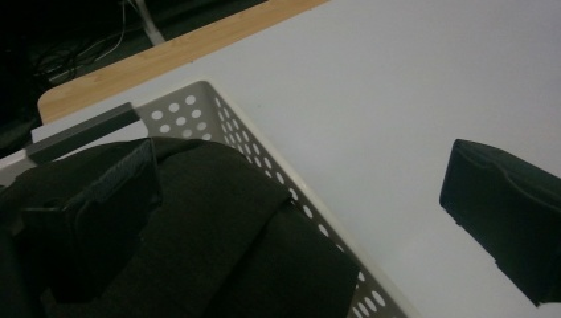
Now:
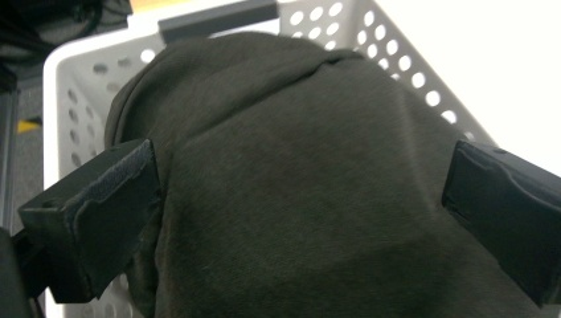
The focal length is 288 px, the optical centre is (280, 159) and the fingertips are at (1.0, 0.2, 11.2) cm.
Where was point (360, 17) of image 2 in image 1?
[214, 101]
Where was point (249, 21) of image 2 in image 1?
[117, 126]
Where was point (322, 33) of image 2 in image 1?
[188, 119]
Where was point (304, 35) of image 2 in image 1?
[172, 124]
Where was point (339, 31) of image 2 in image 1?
[203, 113]
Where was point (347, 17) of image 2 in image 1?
[205, 103]
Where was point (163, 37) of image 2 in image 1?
[31, 159]
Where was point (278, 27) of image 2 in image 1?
[144, 124]
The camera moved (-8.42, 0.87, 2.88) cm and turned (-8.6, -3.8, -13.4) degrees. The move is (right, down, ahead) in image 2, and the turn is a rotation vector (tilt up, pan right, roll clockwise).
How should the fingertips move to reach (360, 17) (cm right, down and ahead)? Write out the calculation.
In image 1: (214, 101)
Lens distortion: small
Corrected for the turn = (214, 101) rotated by (8.6, 3.8, 13.4) degrees = (252, 43)
Shift in x = 252 - 360 = -108 px
Pixels from centre = 252 - 280 = -28 px
Depth = (focal length * move right - pixels from centre * move ahead) / shift = (288 * (-8.42) - (-28) * 2.88) / (-108) = (-2424.96 - (-80.64)) / (-108) = -2344.32 / (-108) = 21.7 cm
Right of the camera = (x - centre x) * depth / focal length = (360 - 280) * 21.7 / 288 = 6.0 cm
Down from the camera = (y - centre y) * depth / focal length = (17 - 159) * 21.7 / 288 = -10.7 cm
Offset = (right, down, depth) - fingertips = (6.0, -10.7, 21.7) - (1.0, 0.2, 11.2) = (5.0, -10.9, 10.5) cm
Between the fingers? no
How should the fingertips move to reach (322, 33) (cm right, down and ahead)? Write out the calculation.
In image 1: (188, 119)
Lens distortion: small
Corrected for the turn = (188, 119) rotated by (8.6, 3.8, 13.4) degrees = (222, 56)
Shift in x = 222 - 322 = -100 px
Pixels from centre = 222 - 280 = -58 px
Depth = (focal length * move right - pixels from centre * move ahead) / shift = (288 * (-8.42) - (-58) * 2.88) / (-100) = (-2424.96 - (-167.04)) / (-100) = -2257.92 / (-100) = 22.6 cm
Right of the camera = (x - centre x) * depth / focal length = (322 - 280) * 22.6 / 288 = 3.3 cm
Down from the camera = (y - centre y) * depth / focal length = (33 - 159) * 22.6 / 288 = -9.9 cm
Offset = (right, down, depth) - fingertips = (3.3, -9.9, 22.6) - (1.0, 0.2, 11.2) = (2.3, -10.1, 11.4) cm
Between the fingers? no
